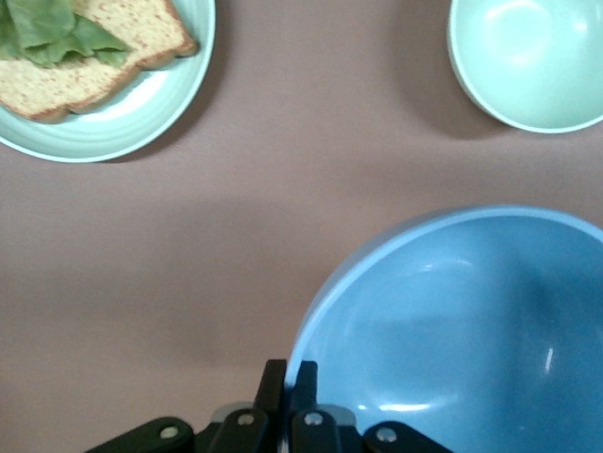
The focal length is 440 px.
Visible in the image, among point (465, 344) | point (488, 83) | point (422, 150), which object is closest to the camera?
point (465, 344)

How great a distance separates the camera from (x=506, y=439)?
18.2cm

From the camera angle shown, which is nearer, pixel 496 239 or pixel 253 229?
pixel 496 239

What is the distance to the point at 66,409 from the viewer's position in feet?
1.233

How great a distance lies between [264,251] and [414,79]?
0.173m

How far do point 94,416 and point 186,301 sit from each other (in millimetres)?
134

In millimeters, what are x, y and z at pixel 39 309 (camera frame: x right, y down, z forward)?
(-213, 68, 360)

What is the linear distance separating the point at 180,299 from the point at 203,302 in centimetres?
1.8

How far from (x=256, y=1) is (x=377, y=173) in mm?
151

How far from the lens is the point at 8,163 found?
0.339m

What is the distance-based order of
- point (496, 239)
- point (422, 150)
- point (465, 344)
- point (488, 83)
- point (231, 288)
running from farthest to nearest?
point (231, 288) → point (422, 150) → point (488, 83) → point (465, 344) → point (496, 239)

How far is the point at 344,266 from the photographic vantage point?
144mm

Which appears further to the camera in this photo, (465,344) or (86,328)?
(86,328)

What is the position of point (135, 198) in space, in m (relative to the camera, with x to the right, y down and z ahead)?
(-0.128, -0.021, 0.342)

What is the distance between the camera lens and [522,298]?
179mm

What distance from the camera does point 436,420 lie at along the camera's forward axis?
0.195m

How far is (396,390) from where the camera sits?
7.73 inches

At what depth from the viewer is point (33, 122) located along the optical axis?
324mm

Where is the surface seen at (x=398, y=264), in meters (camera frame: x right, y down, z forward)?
(0.040, 0.016, 0.179)

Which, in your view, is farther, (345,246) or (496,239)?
(345,246)

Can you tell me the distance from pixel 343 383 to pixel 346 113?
206 mm

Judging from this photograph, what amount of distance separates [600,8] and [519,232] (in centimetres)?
23.5

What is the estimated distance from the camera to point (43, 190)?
0.342 meters
